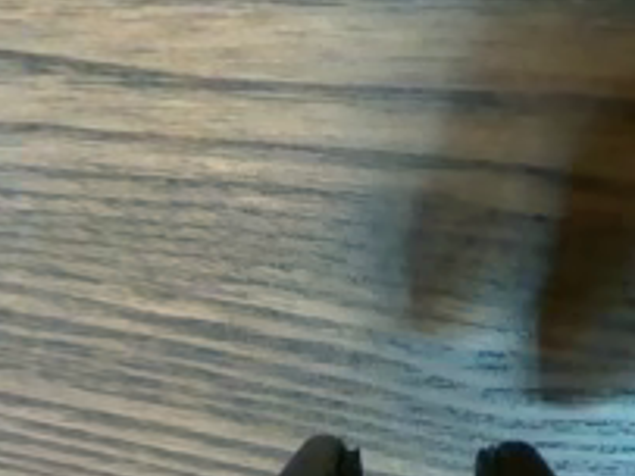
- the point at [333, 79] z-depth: 9 cm
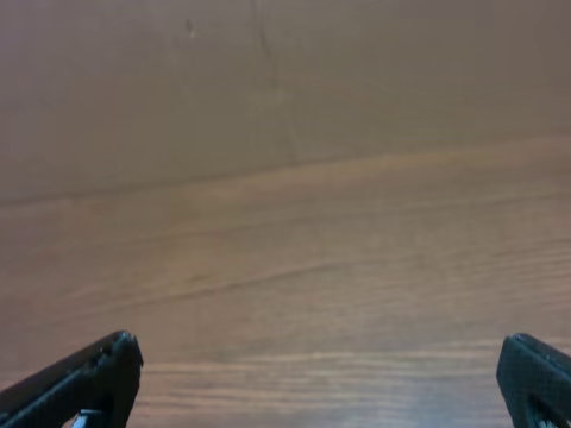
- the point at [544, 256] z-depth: 38 cm
